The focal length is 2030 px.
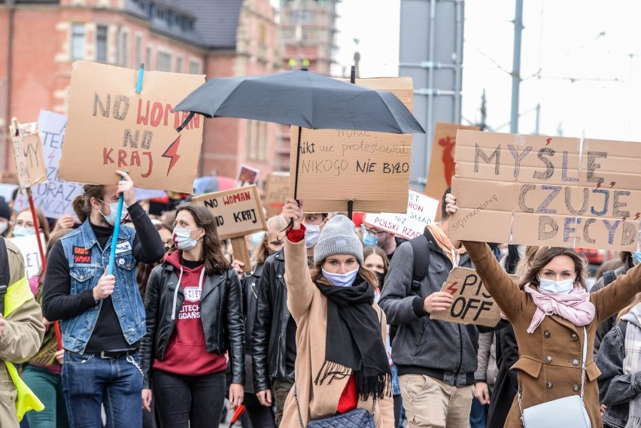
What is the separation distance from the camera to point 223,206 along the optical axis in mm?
18598

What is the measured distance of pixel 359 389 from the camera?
10890mm

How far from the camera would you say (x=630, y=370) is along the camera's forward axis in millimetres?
12460

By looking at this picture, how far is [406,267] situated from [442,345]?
0.56 m

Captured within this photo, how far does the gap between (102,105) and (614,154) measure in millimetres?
3474

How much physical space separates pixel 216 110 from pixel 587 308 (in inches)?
99.8

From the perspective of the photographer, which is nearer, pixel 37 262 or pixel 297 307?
pixel 297 307

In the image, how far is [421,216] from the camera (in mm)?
17660

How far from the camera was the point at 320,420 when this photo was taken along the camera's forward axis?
10.6 metres

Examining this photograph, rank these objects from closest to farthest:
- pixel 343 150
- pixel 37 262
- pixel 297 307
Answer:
pixel 297 307, pixel 343 150, pixel 37 262

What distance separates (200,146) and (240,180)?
47.7 feet

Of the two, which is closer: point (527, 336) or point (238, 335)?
point (527, 336)

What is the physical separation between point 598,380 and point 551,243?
2.08 meters

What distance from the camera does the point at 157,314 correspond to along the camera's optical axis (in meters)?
14.2

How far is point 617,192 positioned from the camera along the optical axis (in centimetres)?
1130

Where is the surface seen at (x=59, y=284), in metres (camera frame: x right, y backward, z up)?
(-1.65, -12.82, -0.45)

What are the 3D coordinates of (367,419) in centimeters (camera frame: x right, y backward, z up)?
(25, -1073, -108)

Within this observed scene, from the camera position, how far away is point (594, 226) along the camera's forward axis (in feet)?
36.7

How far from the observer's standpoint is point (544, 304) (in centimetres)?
1122

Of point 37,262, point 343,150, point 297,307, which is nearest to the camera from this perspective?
point 297,307

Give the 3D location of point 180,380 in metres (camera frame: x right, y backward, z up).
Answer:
(-0.96, -13.85, -1.13)

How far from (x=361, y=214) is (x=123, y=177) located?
26.5 feet

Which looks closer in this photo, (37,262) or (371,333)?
(371,333)
